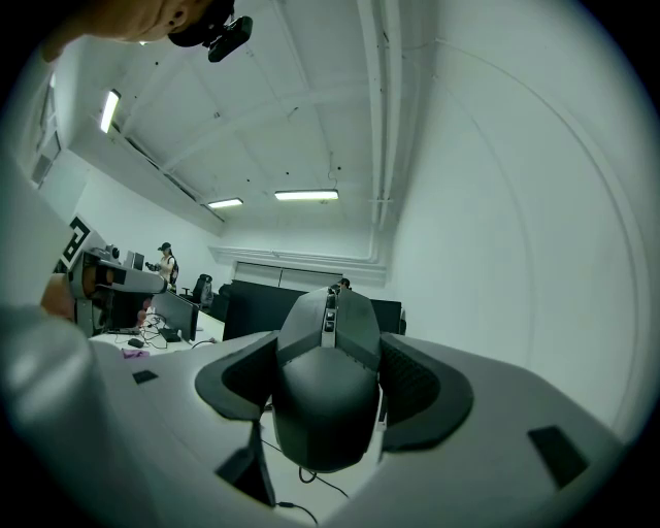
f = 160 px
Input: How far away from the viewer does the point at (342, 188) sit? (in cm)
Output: About 304.5cm.
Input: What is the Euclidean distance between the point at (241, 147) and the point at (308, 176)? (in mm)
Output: About 1396mm.
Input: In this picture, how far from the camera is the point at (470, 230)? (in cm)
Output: About 58.6cm.
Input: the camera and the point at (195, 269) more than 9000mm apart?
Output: Nope.
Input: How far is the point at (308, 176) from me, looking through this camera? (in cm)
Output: About 290.2cm.
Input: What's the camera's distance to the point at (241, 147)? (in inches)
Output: About 88.5in.
